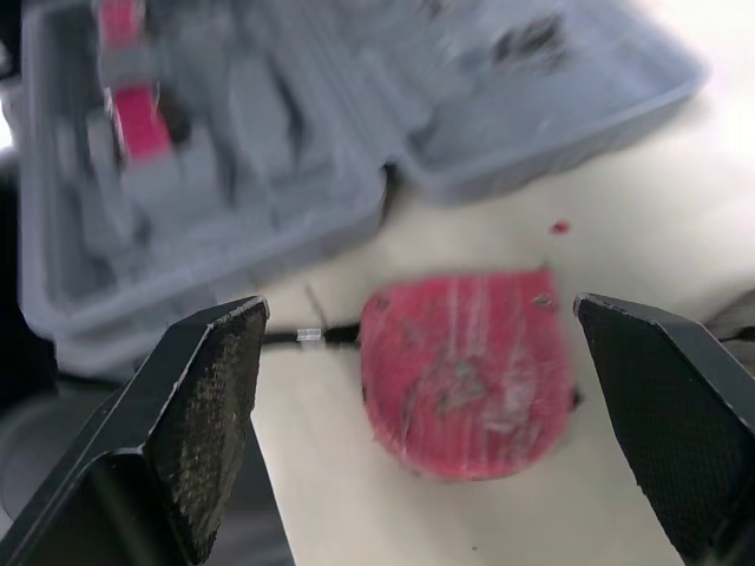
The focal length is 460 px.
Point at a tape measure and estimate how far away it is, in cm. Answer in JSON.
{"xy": [466, 367], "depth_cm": 13.2}
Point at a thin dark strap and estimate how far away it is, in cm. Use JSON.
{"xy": [313, 336], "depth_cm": 15.1}
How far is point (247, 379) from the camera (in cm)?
8.6
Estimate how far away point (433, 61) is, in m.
0.197
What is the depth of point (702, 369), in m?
0.063
